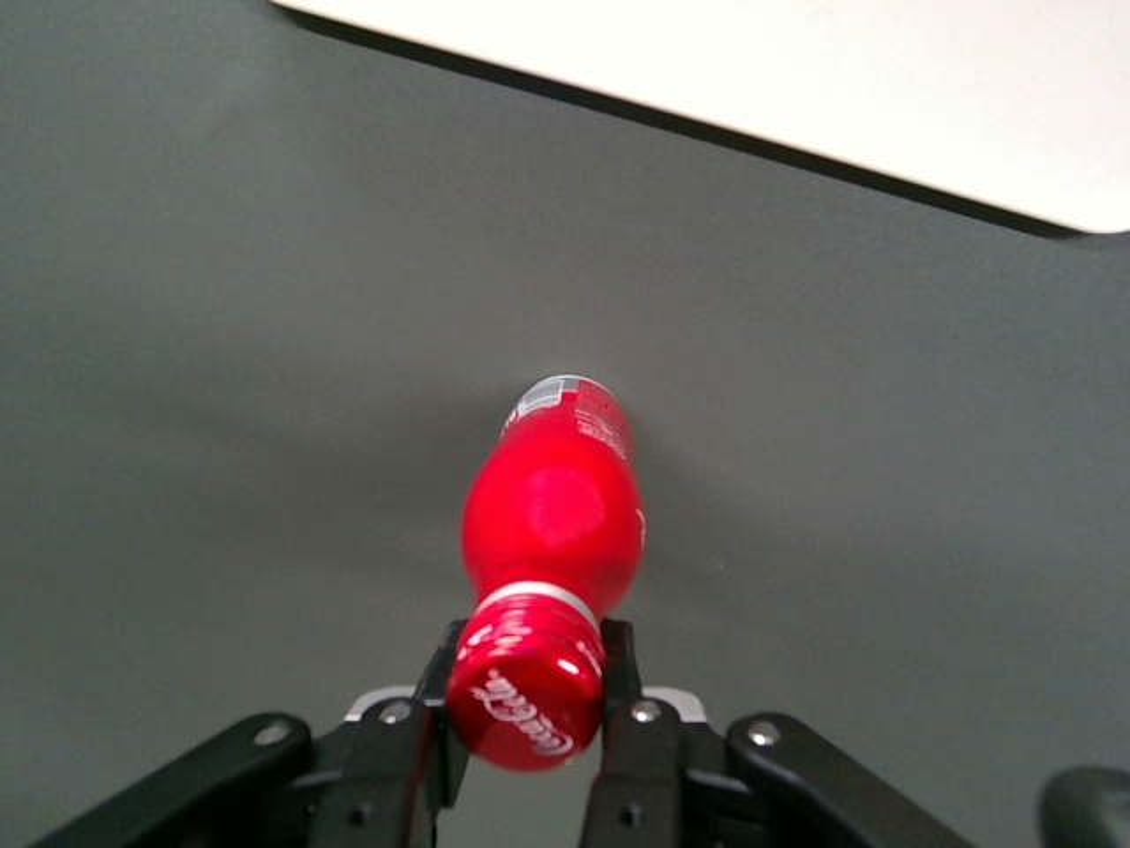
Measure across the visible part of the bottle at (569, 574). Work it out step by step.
Actual size: about 4.4 cm
Edge pixels: (466, 565), (631, 580)
Apparent size = sqrt((631 - 466)^2 + (580 - 565)^2) = 166 px
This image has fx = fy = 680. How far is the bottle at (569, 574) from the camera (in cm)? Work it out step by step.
Distance = focal length * actual size / apparent size = 680 * 4.4 / 166 = 18.0 cm
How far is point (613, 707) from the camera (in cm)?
11.4
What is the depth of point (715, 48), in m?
0.26
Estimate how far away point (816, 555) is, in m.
0.31
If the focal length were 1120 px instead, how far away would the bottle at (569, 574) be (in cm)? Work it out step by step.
Distance = focal length * actual size / apparent size = 1120 * 4.4 / 166 = 29.7 cm
